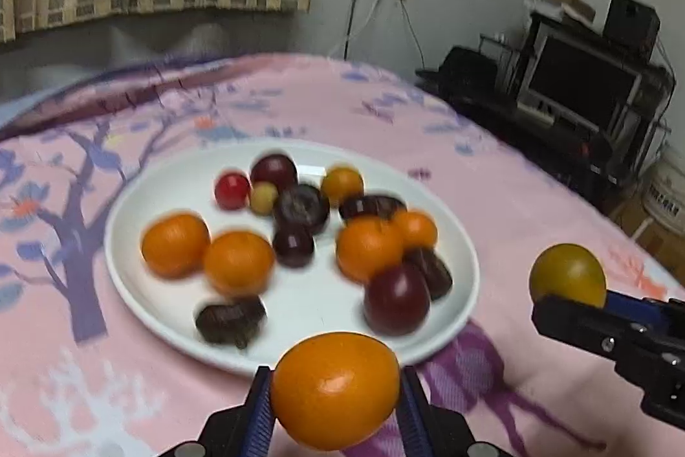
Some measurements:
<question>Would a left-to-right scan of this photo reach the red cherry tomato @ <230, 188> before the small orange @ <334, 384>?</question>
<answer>yes</answer>
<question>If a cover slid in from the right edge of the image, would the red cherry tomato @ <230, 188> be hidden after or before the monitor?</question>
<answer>after</answer>
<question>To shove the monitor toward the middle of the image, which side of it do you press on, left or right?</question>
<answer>right</answer>
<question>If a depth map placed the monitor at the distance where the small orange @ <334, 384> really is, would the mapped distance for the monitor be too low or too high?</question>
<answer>too low</answer>
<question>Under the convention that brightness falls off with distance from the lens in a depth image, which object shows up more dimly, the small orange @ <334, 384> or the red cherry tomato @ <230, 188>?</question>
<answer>the red cherry tomato</answer>
